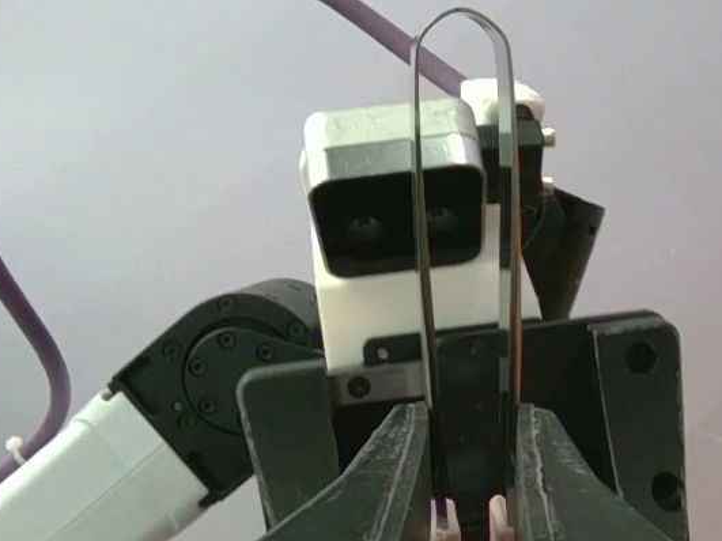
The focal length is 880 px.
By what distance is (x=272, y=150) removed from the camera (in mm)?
632

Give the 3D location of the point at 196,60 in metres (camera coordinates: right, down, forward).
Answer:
(-0.111, -0.145, 0.638)

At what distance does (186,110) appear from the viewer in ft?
2.087

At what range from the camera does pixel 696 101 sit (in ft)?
2.020

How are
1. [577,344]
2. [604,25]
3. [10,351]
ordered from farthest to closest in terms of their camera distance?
[10,351]
[604,25]
[577,344]

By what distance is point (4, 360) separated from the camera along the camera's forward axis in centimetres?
66.3

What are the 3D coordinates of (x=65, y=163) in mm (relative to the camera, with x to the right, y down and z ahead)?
(-201, -73, 642)

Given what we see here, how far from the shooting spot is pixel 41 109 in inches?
25.39

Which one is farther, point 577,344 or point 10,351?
point 10,351

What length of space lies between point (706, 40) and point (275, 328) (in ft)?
1.506

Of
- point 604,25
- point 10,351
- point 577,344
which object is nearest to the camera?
point 577,344

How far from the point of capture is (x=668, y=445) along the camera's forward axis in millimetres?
202

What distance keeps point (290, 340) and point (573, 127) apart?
0.395 m

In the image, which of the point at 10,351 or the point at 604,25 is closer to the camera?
the point at 604,25

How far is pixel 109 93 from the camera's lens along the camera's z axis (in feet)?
2.105

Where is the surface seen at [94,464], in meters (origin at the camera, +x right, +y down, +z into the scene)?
(-0.090, 0.067, 0.308)

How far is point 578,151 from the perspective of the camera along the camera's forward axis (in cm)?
62.5

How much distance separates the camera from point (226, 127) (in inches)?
24.94

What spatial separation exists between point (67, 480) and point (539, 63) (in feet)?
1.464

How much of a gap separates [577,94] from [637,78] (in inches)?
1.75

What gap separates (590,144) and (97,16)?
0.356 metres

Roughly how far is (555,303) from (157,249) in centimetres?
40.0
